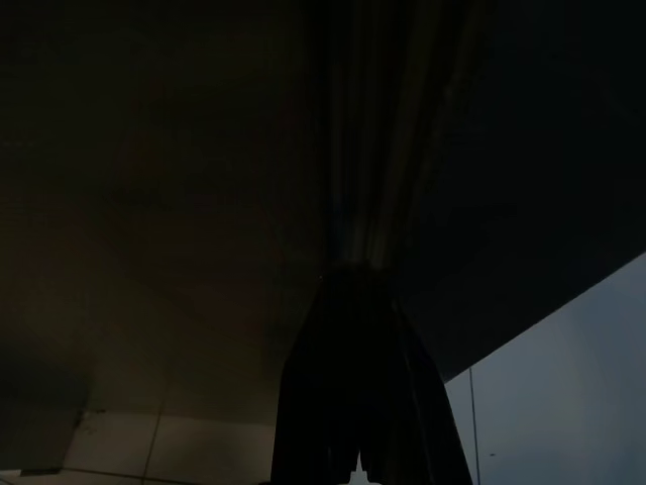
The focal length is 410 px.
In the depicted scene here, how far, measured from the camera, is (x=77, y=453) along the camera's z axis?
0.782m

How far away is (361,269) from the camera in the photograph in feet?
0.288
